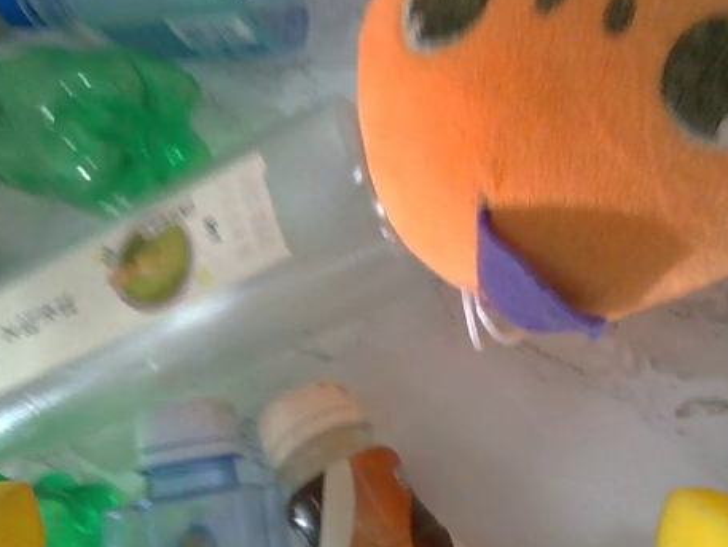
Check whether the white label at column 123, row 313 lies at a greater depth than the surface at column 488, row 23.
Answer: Yes.
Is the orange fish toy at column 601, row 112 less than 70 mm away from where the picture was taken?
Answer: No.
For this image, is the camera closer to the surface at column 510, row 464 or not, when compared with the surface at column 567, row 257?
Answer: No.
